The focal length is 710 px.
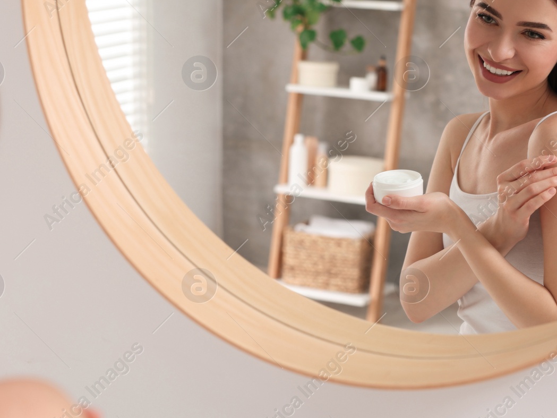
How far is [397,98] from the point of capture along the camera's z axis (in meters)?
2.08

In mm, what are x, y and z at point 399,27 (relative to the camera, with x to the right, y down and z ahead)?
(371, -556, 2152)

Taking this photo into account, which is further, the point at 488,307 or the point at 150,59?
the point at 150,59

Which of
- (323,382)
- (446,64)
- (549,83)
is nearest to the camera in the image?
(323,382)

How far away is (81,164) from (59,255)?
10 centimetres

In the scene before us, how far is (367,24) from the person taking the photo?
2186mm

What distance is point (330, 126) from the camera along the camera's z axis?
7.60ft

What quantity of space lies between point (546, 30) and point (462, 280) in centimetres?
29

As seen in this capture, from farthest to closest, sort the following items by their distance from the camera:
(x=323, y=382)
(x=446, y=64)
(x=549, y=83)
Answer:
1. (x=446, y=64)
2. (x=549, y=83)
3. (x=323, y=382)

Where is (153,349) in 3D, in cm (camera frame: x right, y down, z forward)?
(-13, 14, 73)

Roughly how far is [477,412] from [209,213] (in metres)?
1.90

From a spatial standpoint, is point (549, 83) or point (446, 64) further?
point (446, 64)

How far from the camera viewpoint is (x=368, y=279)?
2.23m

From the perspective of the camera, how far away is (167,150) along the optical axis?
225cm

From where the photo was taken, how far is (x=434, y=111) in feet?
7.09

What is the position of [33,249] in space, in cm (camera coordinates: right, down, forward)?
(-26, 4, 76)

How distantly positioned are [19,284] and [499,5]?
59 cm

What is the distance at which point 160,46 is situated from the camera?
86.3 inches

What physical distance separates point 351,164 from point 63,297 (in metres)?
1.47

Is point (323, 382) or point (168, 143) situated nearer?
point (323, 382)

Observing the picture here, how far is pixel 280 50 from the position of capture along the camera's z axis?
233cm

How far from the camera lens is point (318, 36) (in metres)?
2.26

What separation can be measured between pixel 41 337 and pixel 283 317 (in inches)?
10.2
